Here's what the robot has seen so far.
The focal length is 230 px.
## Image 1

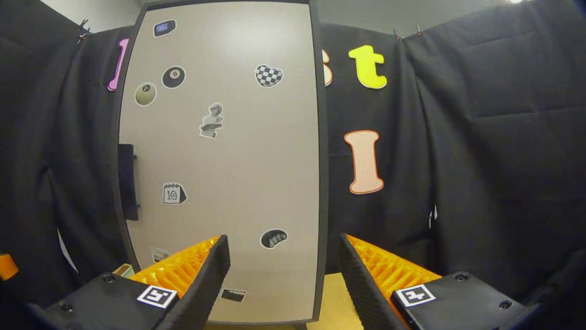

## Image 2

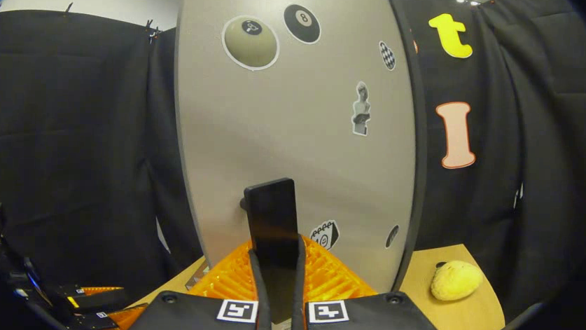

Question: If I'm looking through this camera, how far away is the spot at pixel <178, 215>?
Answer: 65.7 centimeters

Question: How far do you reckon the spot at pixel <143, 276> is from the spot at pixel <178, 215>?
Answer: 32.9 centimeters

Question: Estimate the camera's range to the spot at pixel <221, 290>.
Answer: 7.8 centimeters

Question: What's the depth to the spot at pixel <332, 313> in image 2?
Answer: 6.1 centimeters

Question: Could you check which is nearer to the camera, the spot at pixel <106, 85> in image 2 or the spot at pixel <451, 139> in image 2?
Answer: the spot at pixel <106, 85> in image 2

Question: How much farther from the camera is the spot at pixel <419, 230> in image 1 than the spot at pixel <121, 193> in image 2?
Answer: 26.5 centimeters

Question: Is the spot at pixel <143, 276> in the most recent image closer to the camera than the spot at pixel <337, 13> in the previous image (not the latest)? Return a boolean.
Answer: true

